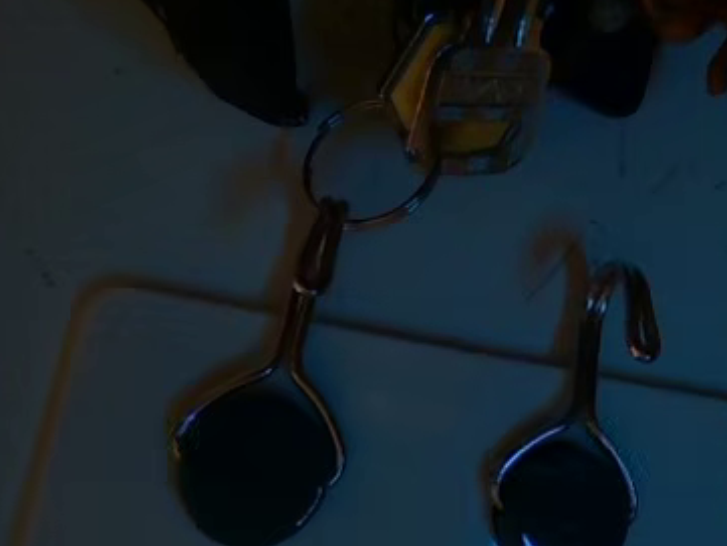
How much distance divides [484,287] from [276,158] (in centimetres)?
3.6

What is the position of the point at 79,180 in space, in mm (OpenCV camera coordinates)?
(-38, -13, 112)

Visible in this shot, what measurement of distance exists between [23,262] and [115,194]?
1.4 cm

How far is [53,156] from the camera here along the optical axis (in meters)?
0.11

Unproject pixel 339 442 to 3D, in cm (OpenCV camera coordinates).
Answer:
(-0.3, 2.3, 11.1)

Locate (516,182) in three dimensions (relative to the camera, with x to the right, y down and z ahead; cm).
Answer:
(2.3, -1.4, 12.1)

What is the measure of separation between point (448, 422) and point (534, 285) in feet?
0.08

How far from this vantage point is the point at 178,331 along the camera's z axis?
11.1 centimetres

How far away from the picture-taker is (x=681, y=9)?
0.10 m

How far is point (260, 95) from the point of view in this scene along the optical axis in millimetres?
94

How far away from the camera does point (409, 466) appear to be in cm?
11.5

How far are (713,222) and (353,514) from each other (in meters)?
0.07

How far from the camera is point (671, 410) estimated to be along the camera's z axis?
0.403 ft

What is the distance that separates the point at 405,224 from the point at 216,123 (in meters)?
0.03

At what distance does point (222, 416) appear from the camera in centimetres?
10.8

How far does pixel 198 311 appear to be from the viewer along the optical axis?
0.365 ft

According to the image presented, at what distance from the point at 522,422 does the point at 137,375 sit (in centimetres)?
5.4

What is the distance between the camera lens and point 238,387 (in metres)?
0.11
